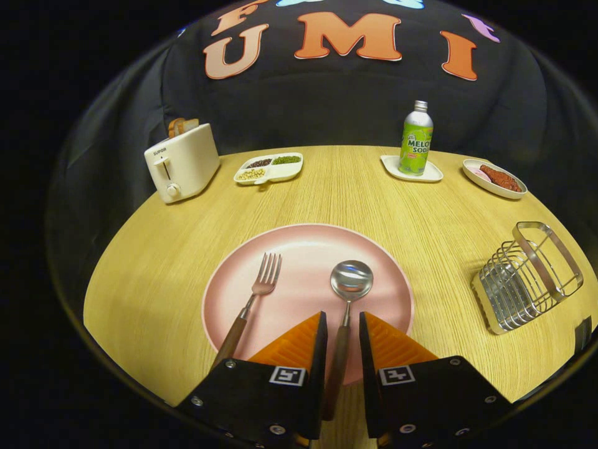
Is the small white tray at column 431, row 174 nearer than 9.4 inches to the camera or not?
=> No.
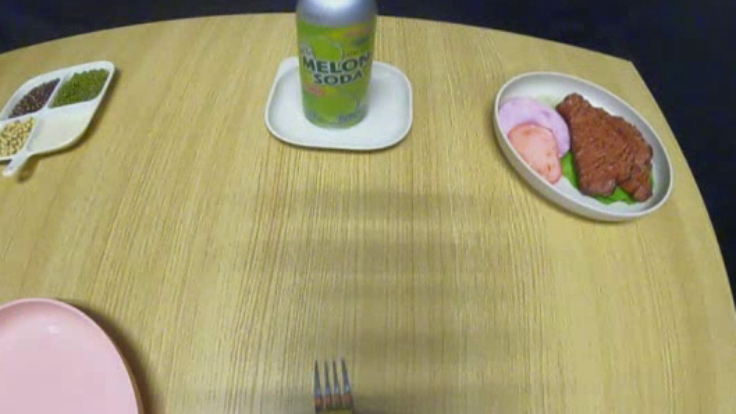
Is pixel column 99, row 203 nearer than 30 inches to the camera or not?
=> Yes.
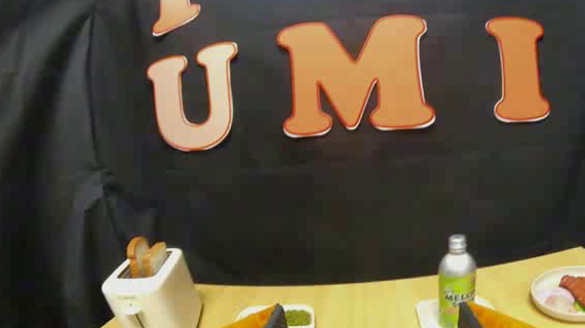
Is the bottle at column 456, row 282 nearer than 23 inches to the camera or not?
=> Yes.
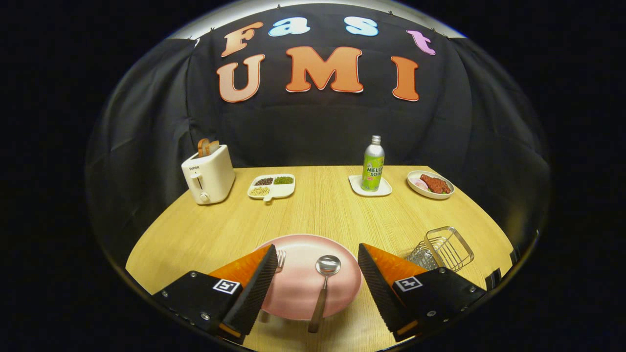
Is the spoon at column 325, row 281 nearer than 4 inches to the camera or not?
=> No.
